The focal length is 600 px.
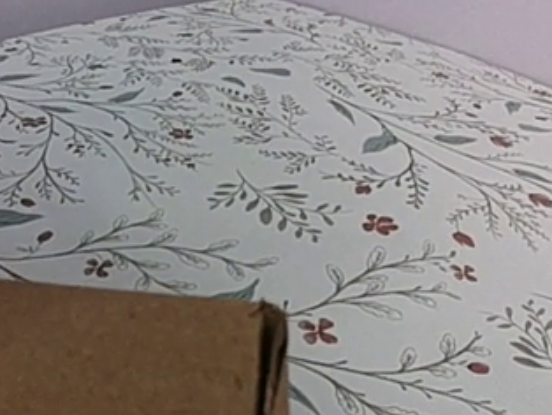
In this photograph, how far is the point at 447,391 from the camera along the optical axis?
0.184 meters

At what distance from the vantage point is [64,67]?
42.4 cm

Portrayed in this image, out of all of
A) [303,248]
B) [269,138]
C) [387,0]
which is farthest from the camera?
[387,0]

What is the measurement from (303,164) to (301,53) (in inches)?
8.16

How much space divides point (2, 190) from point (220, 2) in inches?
17.40

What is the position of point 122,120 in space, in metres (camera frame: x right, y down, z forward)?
(-0.090, -0.052, 0.343)

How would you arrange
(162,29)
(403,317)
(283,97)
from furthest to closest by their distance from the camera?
(162,29)
(283,97)
(403,317)

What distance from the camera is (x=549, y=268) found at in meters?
0.251

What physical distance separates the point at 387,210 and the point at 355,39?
1.034 feet

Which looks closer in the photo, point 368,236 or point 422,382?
point 422,382

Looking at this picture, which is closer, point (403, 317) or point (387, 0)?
point (403, 317)

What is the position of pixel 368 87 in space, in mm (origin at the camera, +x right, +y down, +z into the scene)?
(68, -88, 430)

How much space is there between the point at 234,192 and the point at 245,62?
0.205 meters

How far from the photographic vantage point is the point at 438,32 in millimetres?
567

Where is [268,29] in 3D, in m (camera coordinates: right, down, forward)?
(-0.006, -0.168, 0.551)

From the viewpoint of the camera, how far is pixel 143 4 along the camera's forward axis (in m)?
0.648

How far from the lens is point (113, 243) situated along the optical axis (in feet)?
0.781

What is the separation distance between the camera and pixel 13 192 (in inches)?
10.46

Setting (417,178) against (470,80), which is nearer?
(417,178)

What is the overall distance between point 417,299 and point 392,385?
0.048 meters

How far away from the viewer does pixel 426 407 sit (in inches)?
7.02

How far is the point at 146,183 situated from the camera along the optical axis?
0.921 ft

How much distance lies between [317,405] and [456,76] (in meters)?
0.378
